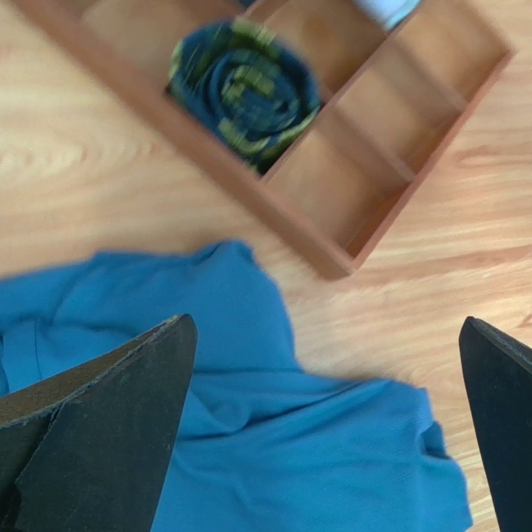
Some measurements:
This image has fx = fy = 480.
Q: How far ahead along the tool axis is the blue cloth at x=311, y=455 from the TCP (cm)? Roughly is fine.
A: 3
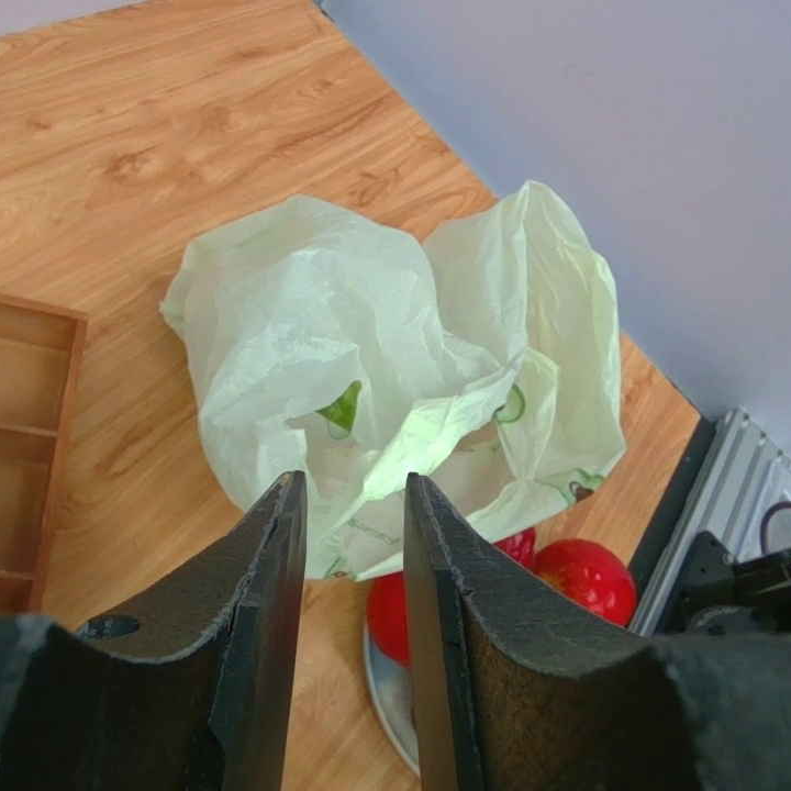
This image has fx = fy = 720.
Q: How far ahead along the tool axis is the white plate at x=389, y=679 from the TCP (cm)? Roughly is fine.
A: 9
